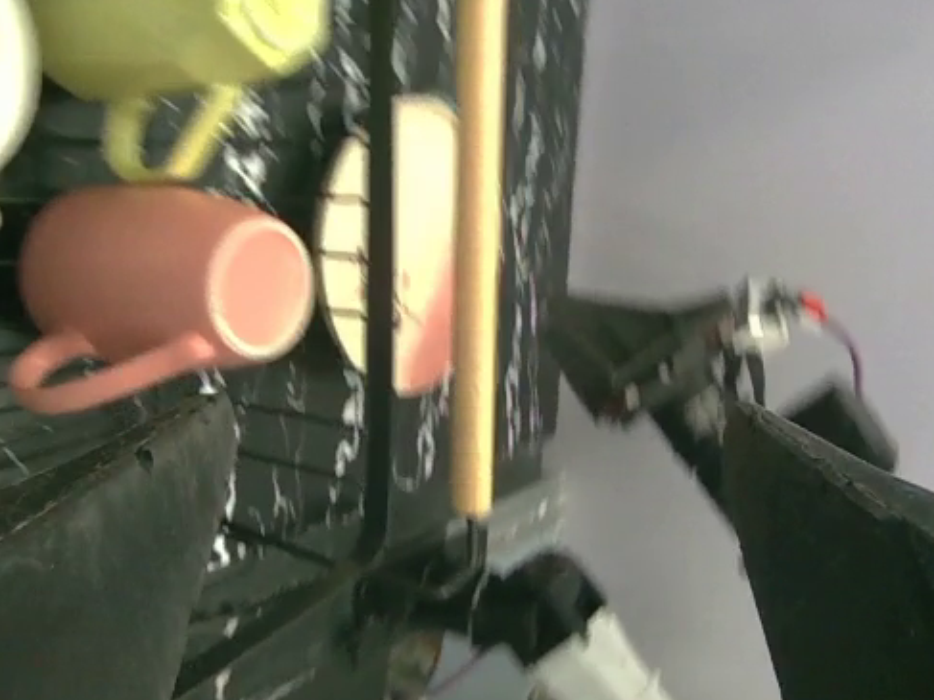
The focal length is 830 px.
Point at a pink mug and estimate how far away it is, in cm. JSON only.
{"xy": [165, 279], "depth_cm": 32.1}
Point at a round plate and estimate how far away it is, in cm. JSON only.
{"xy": [426, 117], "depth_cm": 59.3}
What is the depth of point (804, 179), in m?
0.833
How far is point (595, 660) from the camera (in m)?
0.619
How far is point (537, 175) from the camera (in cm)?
84.3
